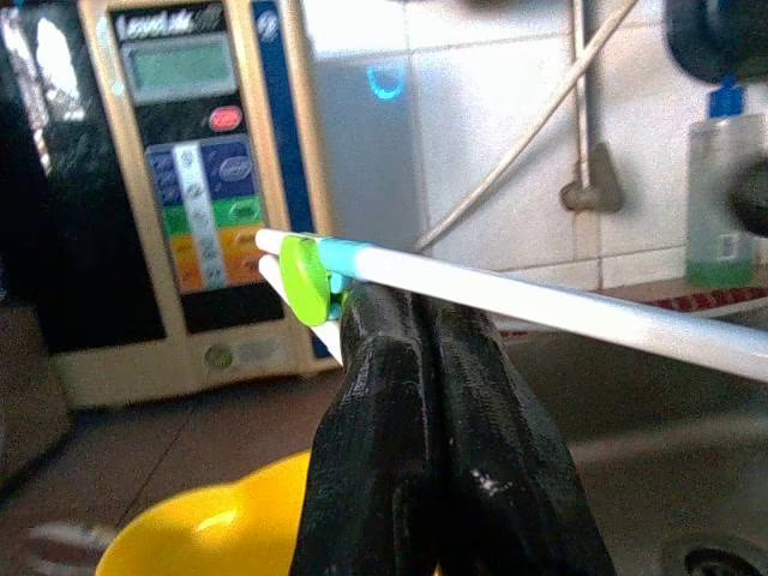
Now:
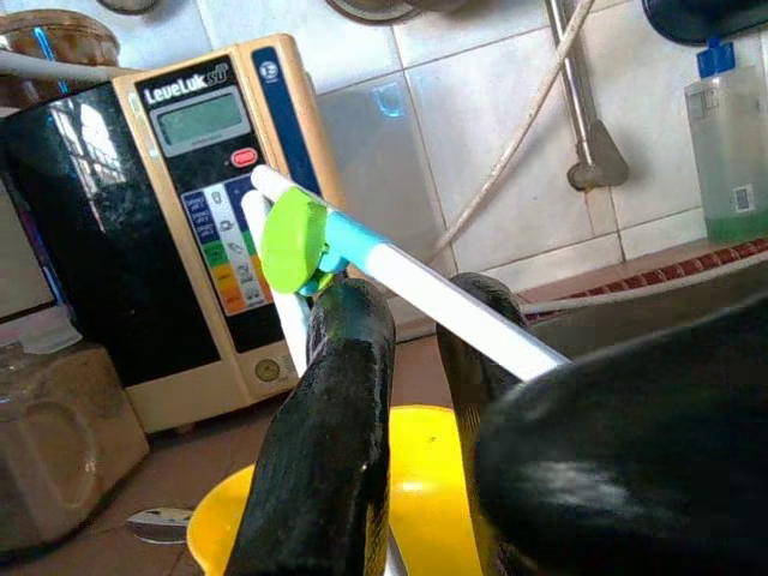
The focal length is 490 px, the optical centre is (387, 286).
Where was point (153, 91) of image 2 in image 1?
[128, 21]
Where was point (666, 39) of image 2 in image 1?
[682, 71]
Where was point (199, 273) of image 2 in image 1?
[155, 240]
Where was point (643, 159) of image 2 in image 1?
[638, 189]
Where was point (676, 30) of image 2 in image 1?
[694, 64]
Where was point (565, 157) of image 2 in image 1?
[561, 174]
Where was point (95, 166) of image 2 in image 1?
[48, 94]
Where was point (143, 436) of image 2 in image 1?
[66, 413]
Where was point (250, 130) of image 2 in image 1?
[235, 88]
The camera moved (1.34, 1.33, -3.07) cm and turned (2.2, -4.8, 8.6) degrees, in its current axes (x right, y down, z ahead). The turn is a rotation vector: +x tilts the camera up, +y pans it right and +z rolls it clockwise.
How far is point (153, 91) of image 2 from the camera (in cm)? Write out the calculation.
Same point in image 1: (128, 21)
Lens distortion: small
Without the rotation = (128, 21) rotated by (-2.2, 4.8, -8.6) degrees = (150, 91)
Parallax in x = 150 - 153 = -3 px, too small to triangulate
Estimated depth: about 34.9 cm
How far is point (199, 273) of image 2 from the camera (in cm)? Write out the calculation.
Same point in image 1: (155, 240)
Lens distortion: small
Without the rotation = (155, 240) rotated by (-2.2, 4.8, -8.6) degrees = (201, 291)
Parallax in y = 291 - 273 = 18 px
Pixels from centre = 291 - 286 = 5 px
Depth = (focal length * move down - pixels from centre * move ahead) / parallax = (490 * 1.33 - 5 * (-3.07)) / 18 = (651.7 - (-15.35)) / 18 = 667.05 / 18 = 37.1 cm
